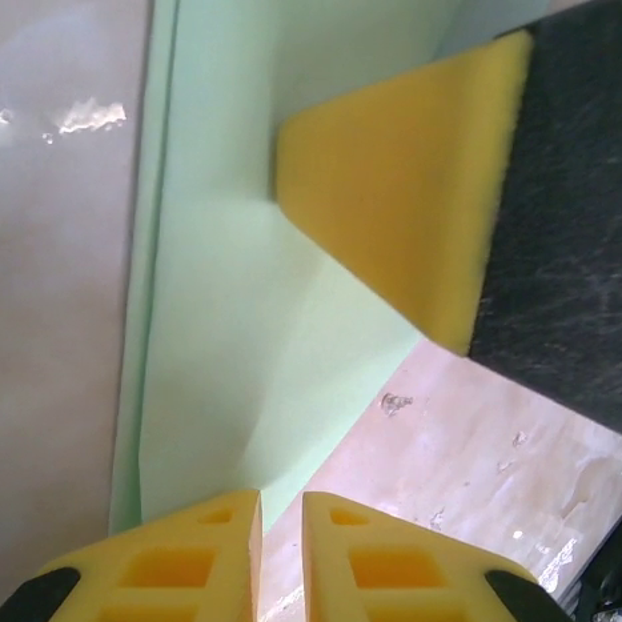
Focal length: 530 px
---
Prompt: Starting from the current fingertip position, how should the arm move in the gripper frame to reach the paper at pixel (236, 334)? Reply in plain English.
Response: 0.8 cm to the left, 3.1 cm up and 1.0 cm forward in the gripper frame.

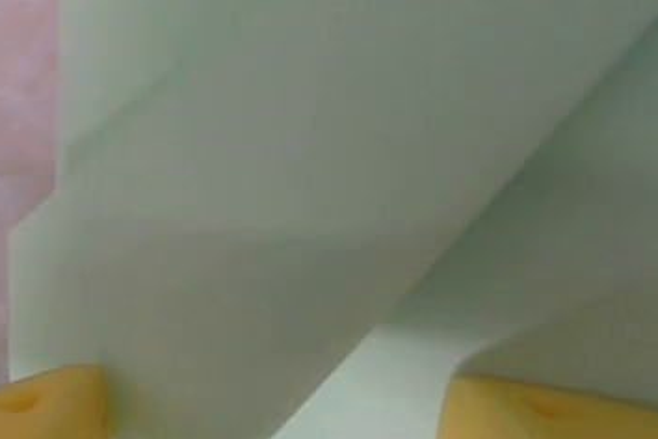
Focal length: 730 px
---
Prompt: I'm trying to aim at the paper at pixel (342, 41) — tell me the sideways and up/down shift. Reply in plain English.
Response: 0.6 cm to the right and 4.5 cm up in the end effector's frame.

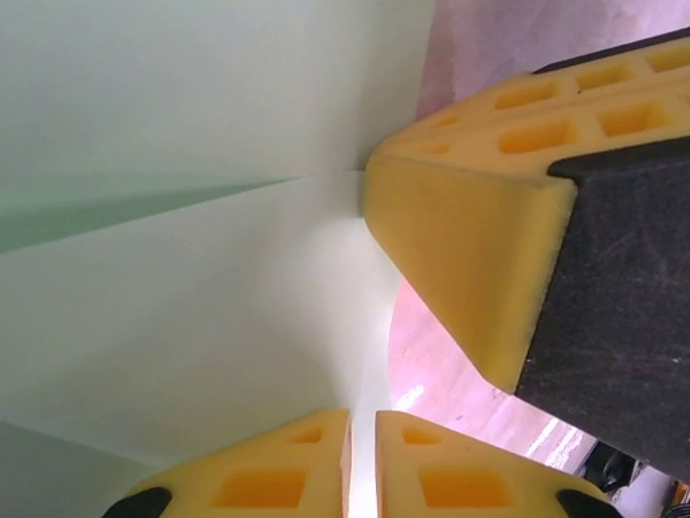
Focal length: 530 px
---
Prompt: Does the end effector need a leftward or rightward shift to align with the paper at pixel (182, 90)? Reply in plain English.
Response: Left, no doubt.

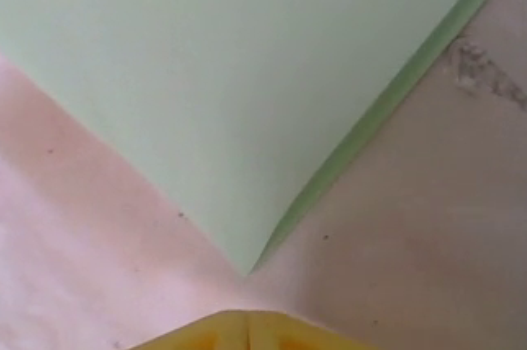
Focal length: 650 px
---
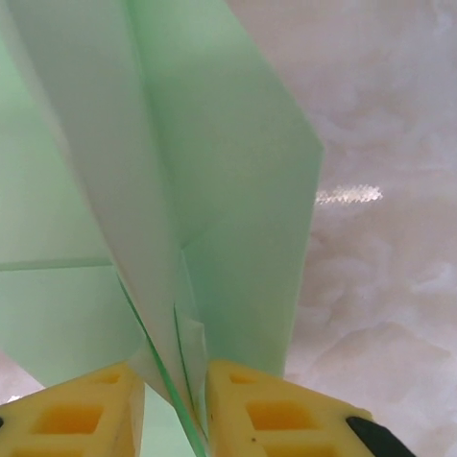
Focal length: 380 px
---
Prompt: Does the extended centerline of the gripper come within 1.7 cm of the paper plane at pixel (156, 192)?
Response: No.

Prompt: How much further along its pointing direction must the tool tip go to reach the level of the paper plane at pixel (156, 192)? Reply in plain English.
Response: 3.5 cm from the fingertips.

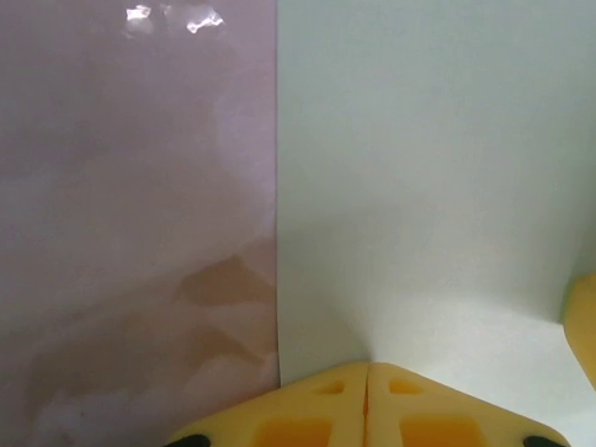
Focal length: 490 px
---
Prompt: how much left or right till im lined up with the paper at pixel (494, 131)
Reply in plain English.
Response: About 2.1 cm to the right.

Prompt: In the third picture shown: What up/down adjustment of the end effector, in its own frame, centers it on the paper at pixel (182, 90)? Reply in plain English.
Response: Nudge it 6.0 cm up.

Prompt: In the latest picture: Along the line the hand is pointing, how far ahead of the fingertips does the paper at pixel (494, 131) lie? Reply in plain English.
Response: I'd say 1.0 cm.

